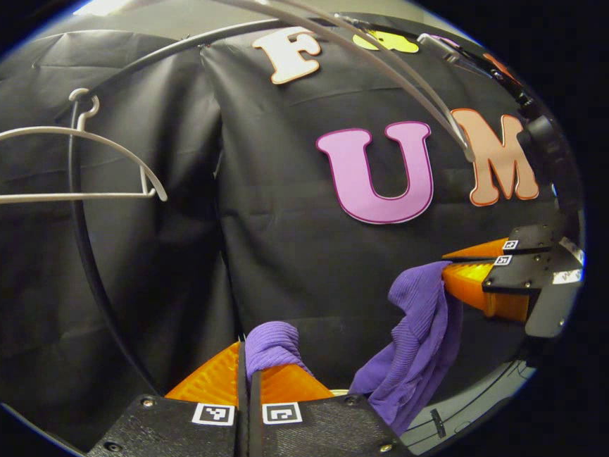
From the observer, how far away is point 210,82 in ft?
2.184

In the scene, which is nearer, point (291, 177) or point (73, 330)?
point (73, 330)

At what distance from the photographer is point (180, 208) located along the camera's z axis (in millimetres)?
484

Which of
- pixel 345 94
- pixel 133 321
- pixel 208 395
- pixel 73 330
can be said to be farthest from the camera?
pixel 345 94

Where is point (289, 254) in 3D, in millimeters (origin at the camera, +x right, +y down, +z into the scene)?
(-40, 78, 591)

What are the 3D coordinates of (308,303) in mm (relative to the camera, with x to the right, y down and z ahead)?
(19, 234, 594)

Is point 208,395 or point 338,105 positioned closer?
point 208,395

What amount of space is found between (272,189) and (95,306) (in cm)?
53.5

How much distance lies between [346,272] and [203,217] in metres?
0.417

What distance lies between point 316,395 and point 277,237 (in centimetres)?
53.2

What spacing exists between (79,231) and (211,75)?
890 mm

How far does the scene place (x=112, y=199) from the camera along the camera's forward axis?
31.9 centimetres

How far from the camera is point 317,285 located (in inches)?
22.93

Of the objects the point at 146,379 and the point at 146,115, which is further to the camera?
the point at 146,115

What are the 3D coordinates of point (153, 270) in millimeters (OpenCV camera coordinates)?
(-311, 100, 383)

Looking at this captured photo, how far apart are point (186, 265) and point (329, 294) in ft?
1.248

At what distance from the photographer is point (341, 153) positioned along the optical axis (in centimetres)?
55.4

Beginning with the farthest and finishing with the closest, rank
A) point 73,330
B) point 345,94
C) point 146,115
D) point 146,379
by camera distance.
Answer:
1. point 345,94
2. point 146,115
3. point 73,330
4. point 146,379

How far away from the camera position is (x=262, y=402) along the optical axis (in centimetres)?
6.5

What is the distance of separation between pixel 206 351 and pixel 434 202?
0.742 meters

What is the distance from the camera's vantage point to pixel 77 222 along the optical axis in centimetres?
14.5

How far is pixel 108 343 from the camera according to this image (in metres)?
0.260

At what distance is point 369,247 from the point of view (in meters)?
0.550
